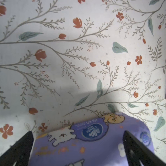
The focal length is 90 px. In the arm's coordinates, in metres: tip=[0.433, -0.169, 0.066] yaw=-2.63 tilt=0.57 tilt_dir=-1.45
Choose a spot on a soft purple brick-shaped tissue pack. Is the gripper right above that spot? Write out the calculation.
Soft purple brick-shaped tissue pack: at (88, 143)
Where the gripper would land: (72, 124)
Gap right in the image: about 0.011 m
Gap up in the image: about -0.009 m
Image right, in the arm's axes = (cos(yaw), sin(yaw)) = (cos(-2.63), sin(-2.63)) = (-0.872, -0.490)
Image up, in the arm's axes = (-sin(yaw), cos(yaw)) = (0.490, -0.872)
Move = gap right * image right + gap up * image up = 0.011 * (-0.872, -0.490) + (-0.009) * (0.490, -0.872) = (-0.014, 0.002) m
Goal = tip + move = (0.433, -0.169) + (-0.014, 0.002) = (0.419, -0.167) m
Distance to move = sqrt((-0.014)^2 + 0.002^2) = 0.014 m
Lined up (within 0.02 m)? 0.014 < 0.02, so yes
